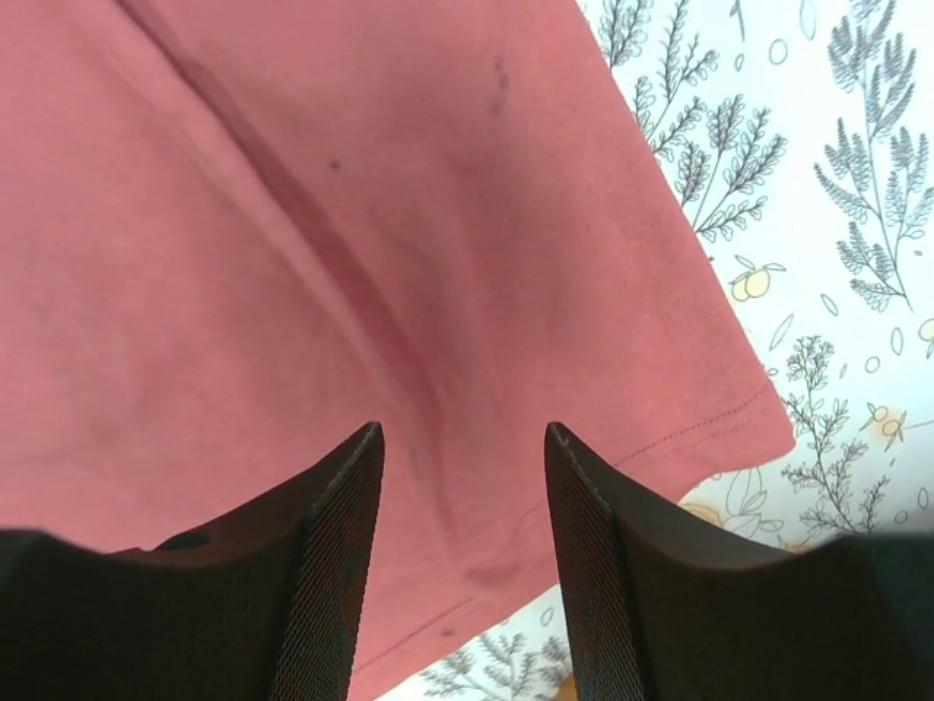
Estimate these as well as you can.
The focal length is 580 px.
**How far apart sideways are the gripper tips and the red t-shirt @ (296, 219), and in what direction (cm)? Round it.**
Roughly 5 centimeters to the left.

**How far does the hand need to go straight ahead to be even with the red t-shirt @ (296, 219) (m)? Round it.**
Around 0.06 meters forward.

